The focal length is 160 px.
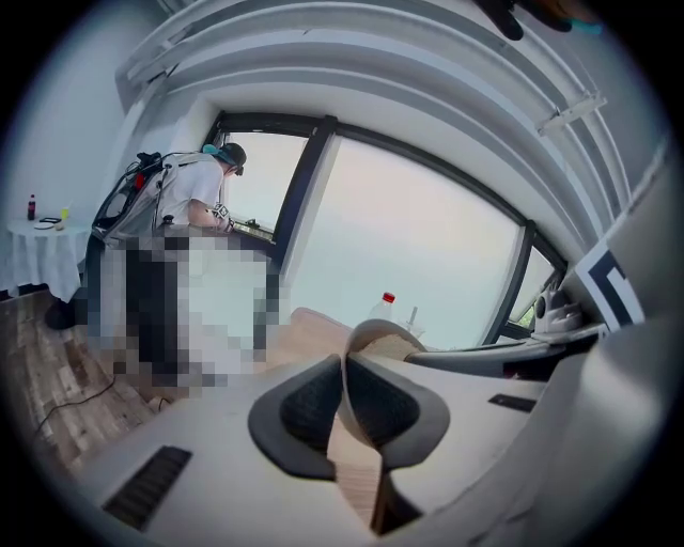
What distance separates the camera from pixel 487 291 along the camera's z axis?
0.93 m

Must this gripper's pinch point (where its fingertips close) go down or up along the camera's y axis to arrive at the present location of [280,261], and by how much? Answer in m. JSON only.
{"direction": "up", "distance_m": 0.109}

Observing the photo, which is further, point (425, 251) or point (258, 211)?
point (258, 211)

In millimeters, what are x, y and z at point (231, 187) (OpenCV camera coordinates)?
(-899, -689, 1085)

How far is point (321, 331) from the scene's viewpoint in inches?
20.93

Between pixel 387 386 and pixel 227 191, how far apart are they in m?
1.60

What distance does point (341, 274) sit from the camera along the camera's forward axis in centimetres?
97.2

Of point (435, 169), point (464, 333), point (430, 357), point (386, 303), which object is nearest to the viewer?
point (430, 357)

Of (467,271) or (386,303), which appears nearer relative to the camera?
(386,303)

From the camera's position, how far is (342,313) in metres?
1.00

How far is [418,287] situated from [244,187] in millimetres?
1467

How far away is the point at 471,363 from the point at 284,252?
2.944 feet

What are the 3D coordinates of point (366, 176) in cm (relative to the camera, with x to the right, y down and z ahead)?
(15.3, -57.4, 88.9)

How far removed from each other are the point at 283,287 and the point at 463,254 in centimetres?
119.6

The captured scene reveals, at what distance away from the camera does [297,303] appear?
1014 millimetres

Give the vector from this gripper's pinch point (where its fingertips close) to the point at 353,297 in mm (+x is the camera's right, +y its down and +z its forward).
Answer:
(69, 111, 878)

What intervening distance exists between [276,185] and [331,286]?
81.3 cm

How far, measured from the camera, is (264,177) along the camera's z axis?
1007 millimetres

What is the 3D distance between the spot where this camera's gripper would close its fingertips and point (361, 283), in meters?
0.87

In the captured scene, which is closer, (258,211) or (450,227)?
(450,227)

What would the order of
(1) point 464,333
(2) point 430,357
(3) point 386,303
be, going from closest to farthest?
1. (2) point 430,357
2. (3) point 386,303
3. (1) point 464,333

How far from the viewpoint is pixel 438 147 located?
2.311ft

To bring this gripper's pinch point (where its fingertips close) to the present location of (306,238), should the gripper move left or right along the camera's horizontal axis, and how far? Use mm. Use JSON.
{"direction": "left", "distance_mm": 218}

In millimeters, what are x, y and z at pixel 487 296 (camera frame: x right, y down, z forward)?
(1081, 187, 934)

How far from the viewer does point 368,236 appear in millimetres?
934

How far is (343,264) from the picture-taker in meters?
0.96

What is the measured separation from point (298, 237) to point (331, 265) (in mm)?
262
